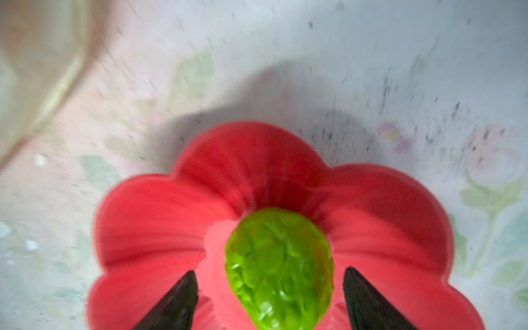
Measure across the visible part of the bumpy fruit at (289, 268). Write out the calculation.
Physical span ≈ 6.5 cm
Edge pixels: (225, 268), (334, 268)
Span in pixels = 334 − 225 = 109 px
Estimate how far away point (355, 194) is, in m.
0.116
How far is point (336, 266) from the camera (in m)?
0.155
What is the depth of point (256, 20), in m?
0.129
